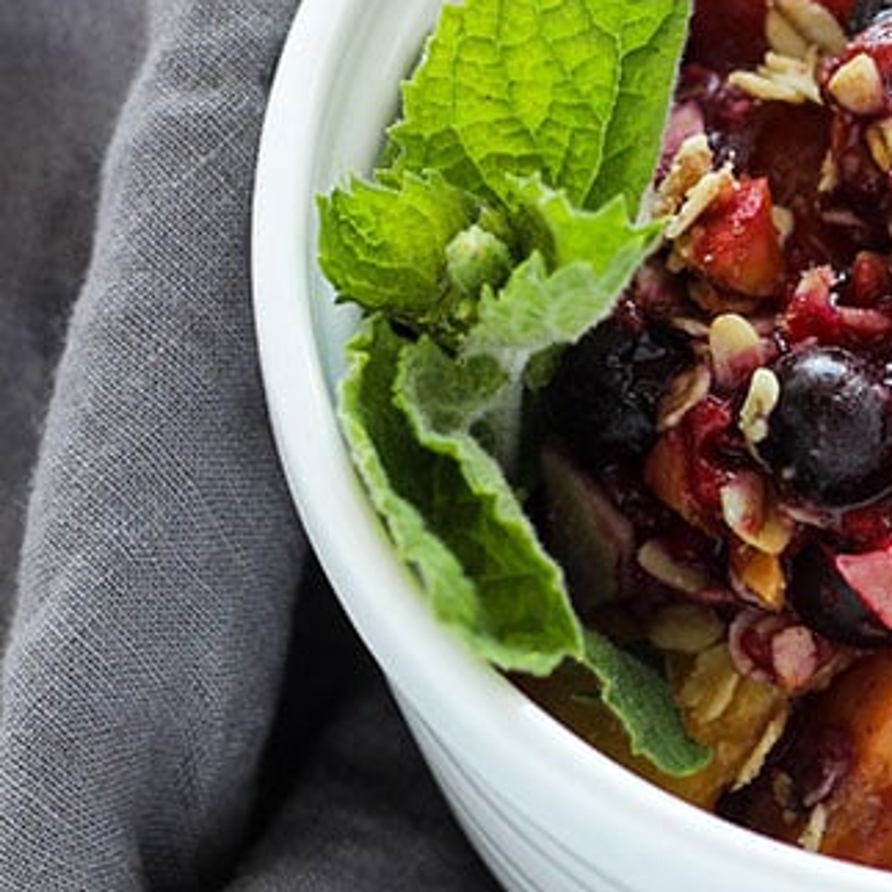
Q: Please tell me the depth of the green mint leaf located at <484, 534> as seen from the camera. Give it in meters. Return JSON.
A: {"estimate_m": 0.362}
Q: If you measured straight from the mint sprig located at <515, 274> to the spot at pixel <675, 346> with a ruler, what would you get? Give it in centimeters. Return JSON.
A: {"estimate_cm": 2.2}
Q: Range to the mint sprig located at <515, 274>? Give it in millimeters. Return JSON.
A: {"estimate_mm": 364}
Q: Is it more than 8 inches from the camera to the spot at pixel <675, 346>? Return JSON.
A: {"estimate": true}
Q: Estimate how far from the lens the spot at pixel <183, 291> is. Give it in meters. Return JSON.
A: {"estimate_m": 0.403}
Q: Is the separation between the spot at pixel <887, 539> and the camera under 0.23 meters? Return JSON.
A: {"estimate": false}
